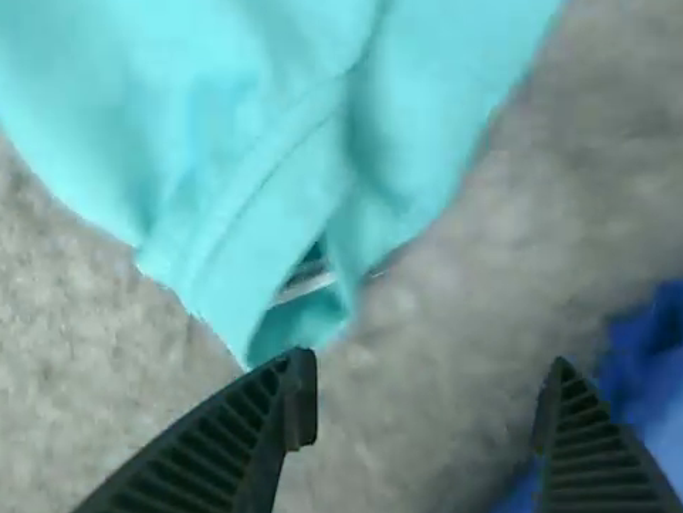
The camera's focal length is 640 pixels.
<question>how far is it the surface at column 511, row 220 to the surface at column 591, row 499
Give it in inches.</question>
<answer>About 4.9 inches.</answer>
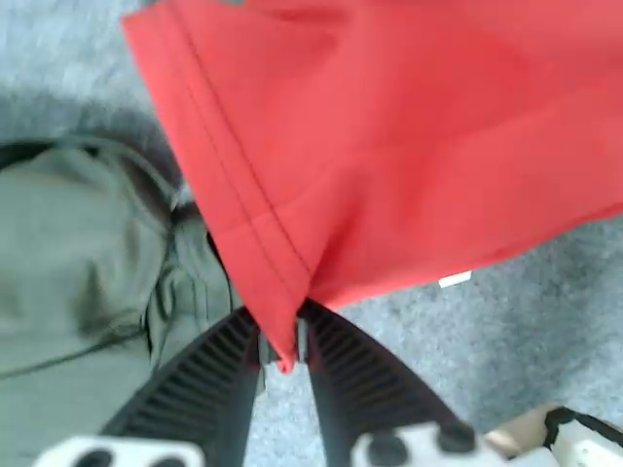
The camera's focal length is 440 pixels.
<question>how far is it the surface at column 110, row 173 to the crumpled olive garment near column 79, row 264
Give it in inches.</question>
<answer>About 1.6 inches.</answer>
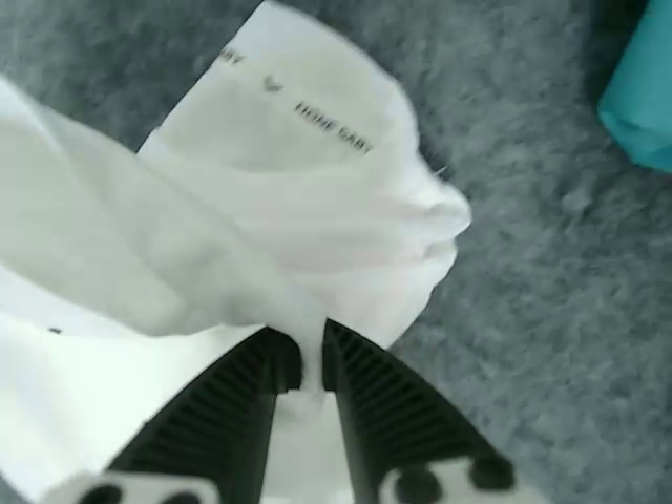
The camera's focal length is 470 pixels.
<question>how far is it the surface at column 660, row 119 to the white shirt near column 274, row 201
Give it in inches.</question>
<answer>About 4.7 inches.</answer>
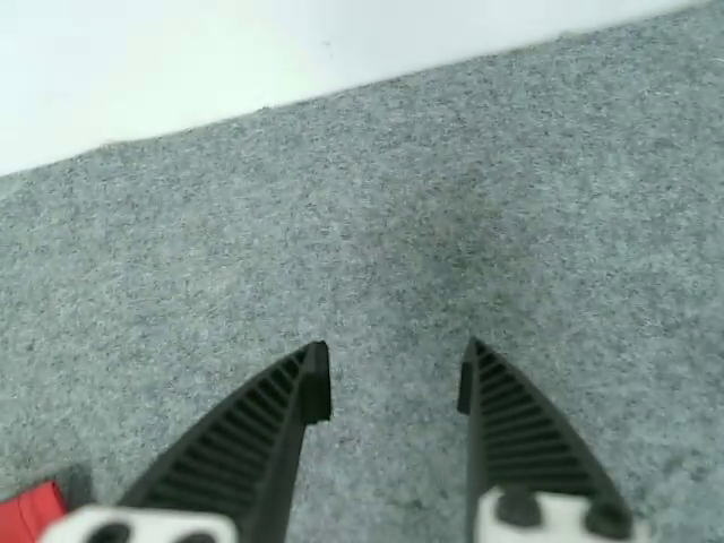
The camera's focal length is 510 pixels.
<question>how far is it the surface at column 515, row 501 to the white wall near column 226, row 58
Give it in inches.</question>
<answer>About 11.8 inches.</answer>
